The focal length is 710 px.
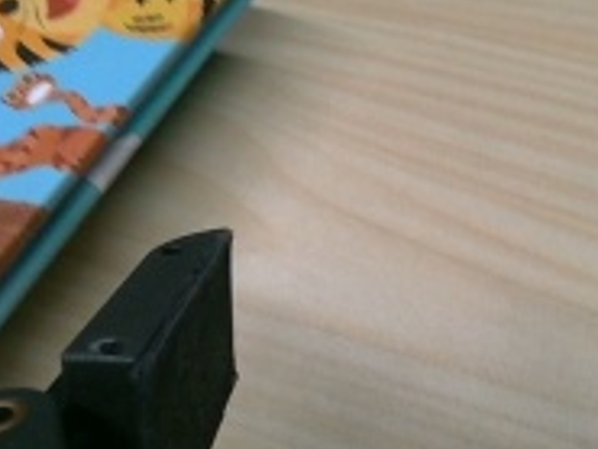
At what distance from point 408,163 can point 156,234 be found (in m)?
0.06

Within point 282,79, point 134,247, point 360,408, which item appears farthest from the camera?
point 282,79

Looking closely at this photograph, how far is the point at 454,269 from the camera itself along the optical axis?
0.14m

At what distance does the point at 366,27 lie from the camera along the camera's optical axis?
18.9 centimetres

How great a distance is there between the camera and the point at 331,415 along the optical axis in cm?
12.5

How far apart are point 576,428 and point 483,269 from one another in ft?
0.12

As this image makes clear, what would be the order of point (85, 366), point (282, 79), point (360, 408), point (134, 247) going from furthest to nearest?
1. point (282, 79)
2. point (134, 247)
3. point (360, 408)
4. point (85, 366)

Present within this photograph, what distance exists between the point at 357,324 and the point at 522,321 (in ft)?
0.10

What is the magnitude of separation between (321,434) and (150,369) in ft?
0.21

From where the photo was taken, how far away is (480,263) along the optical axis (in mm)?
141

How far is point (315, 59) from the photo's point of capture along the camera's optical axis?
7.17 inches

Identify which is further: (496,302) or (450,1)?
(450,1)

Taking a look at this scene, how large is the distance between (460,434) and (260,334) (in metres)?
0.04

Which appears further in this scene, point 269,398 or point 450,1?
point 450,1

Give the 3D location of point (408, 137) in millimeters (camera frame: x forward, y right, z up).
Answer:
(163, 26, 20)

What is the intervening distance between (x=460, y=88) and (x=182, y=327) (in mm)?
120

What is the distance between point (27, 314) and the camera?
5.58 inches

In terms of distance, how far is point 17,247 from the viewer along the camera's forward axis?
115mm

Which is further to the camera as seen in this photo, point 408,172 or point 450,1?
point 450,1

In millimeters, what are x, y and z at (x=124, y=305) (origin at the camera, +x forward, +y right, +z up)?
(76, -18, -9)

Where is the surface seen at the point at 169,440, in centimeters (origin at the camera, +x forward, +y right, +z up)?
(7.2, -1.3, -2.2)

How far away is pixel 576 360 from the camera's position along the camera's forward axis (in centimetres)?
12.7

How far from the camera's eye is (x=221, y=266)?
0.09 meters
